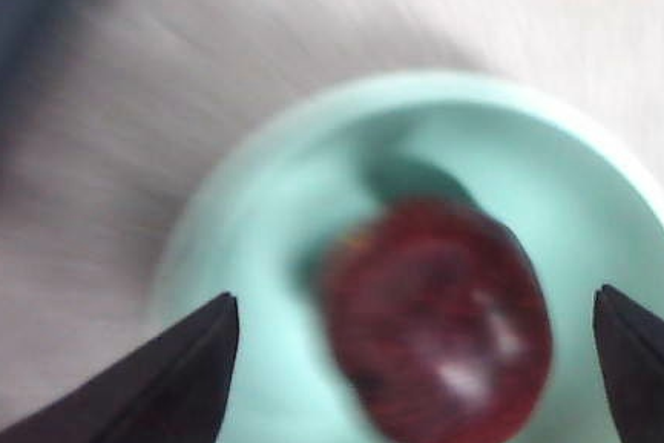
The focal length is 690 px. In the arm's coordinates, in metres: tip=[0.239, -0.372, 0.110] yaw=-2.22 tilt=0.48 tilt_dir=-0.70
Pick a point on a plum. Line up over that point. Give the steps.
Plum: at (437, 327)
Spot straight below the gripper: (421, 295)
Error right in the image ≈ 0.003 m
Error up in the image ≈ -0.006 m
Image right, in the arm's axes = (cos(yaw), sin(yaw)) = (cos(-2.22), sin(-2.22)) = (-0.605, -0.797)
Image up, in the arm's axes = (-sin(yaw), cos(yaw)) = (0.797, -0.605)
Move = error right * image right + error up * image up = 0.003 * (-0.605, -0.797) + (-0.006) * (0.797, -0.605) = (-0.007, 0.001) m
Target = tip + move = (0.239, -0.372) + (-0.007, 0.001) = (0.232, -0.371) m
Length of the move = sqrt((-0.007)^2 + 0.001^2) = 0.007 m
Lined up before moving (within 0.02 m)? 0.007 < 0.02, so yes
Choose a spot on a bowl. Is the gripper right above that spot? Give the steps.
Bowl: at (615, 189)
Spot straight below the gripper: (421, 295)
Error right in the image ≈ 0.044 m
Error up in the image ≈ 0.022 m
Image right, in the arm's axes = (cos(yaw), sin(yaw)) = (cos(-2.22), sin(-2.22)) = (-0.605, -0.797)
Image up, in the arm's axes = (-sin(yaw), cos(yaw)) = (0.797, -0.605)
Move = error right * image right + error up * image up = 0.044 * (-0.605, -0.797) + 0.022 * (0.797, -0.605) = (-0.009, -0.048) m
Target = tip + move = (0.239, -0.372) + (-0.009, -0.048) = (0.230, -0.420) m
Length of the move = sqrt((-0.009)^2 + (-0.048)^2) = 0.049 m
Lined up (within 0.02 m)? 0.049 >= 0.02, so no
